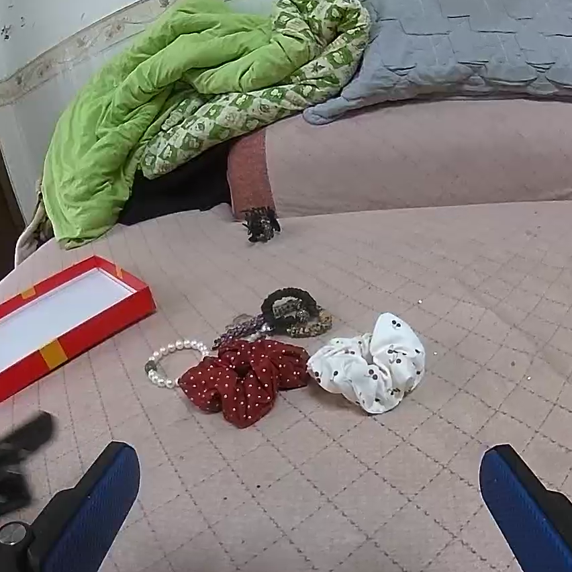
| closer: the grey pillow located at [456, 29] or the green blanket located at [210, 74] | The grey pillow. |
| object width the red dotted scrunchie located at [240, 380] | 8.7 centimeters. |
